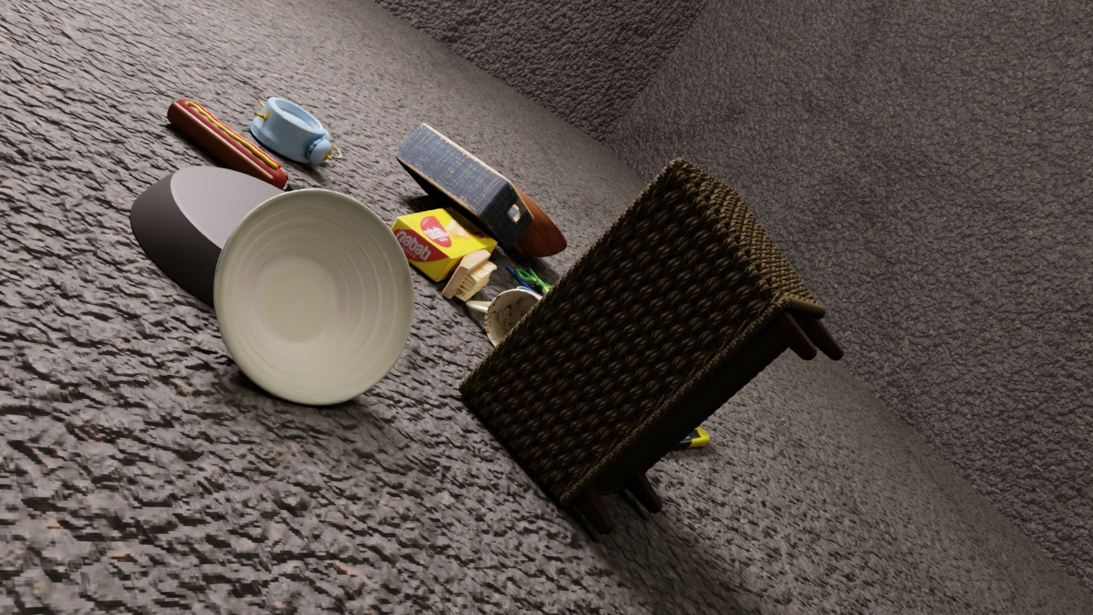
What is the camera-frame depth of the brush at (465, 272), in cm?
102.7
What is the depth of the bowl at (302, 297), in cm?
65.6
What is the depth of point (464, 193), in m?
1.165
